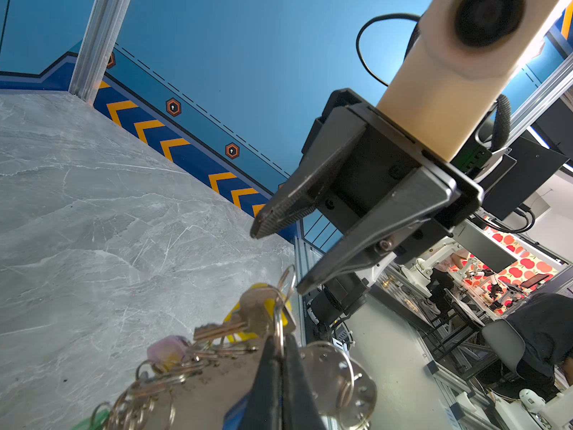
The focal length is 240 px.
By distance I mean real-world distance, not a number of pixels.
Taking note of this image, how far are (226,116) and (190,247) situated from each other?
394 millimetres

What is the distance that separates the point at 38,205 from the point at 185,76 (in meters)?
0.473

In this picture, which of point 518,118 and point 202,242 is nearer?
point 202,242

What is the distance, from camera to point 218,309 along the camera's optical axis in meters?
0.402

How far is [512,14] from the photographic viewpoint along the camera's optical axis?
81mm

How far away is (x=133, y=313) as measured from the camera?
1.017 ft

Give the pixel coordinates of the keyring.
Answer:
(206, 395)

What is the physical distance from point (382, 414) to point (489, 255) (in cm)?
76.4

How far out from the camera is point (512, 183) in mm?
800

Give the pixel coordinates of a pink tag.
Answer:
(169, 348)

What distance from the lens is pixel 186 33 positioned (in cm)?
60.9

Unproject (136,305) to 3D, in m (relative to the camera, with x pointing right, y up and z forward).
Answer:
(-0.201, -0.113, 0.319)

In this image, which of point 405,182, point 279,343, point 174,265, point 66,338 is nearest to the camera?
point 279,343

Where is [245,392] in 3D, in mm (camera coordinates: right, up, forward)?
(-17, -68, 99)

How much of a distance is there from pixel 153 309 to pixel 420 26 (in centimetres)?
38.5

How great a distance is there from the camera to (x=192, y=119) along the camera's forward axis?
2.255ft

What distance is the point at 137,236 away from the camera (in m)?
0.402

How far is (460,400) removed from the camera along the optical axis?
71.4 cm

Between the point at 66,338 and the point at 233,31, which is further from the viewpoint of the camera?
the point at 233,31
